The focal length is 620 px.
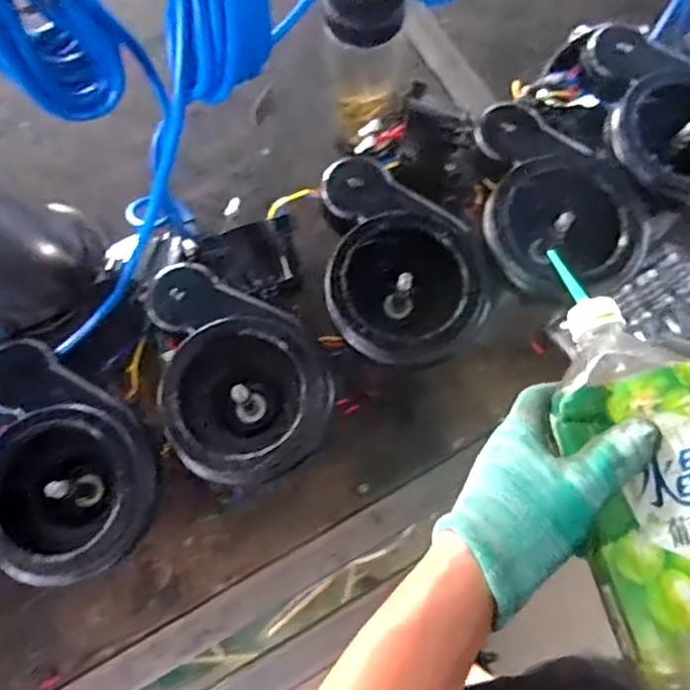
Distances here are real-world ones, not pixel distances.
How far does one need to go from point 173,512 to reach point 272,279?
23.5 cm

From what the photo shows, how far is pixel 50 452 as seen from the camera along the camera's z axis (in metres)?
0.445

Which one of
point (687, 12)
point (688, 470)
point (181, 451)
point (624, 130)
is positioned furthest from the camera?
point (687, 12)

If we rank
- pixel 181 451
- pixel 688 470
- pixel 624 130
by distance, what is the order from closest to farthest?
pixel 688 470 < pixel 181 451 < pixel 624 130

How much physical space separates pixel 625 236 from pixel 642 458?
196mm

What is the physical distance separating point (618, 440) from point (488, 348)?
28.6cm

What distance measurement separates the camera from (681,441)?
33.4cm

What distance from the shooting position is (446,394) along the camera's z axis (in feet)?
2.008

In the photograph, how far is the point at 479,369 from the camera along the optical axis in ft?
1.998

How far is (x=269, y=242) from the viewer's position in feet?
1.870

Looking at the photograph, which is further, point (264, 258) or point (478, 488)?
point (264, 258)

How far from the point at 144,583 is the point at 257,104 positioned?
50.4 centimetres

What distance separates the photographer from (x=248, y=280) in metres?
0.557

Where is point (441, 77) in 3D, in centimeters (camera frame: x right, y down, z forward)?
(10.9, -30.3, 70.2)

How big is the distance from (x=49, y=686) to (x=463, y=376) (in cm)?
46.6

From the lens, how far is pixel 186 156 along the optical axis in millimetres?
670

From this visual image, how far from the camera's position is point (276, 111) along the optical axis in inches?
27.15

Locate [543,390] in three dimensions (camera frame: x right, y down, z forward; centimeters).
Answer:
(12.9, 2.9, 40.3)

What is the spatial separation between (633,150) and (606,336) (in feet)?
0.565

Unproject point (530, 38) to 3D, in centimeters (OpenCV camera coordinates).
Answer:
(21.6, -35.7, 72.1)

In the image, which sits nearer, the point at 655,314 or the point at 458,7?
the point at 655,314

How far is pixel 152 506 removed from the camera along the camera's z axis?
0.418 m

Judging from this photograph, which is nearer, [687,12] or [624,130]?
[624,130]
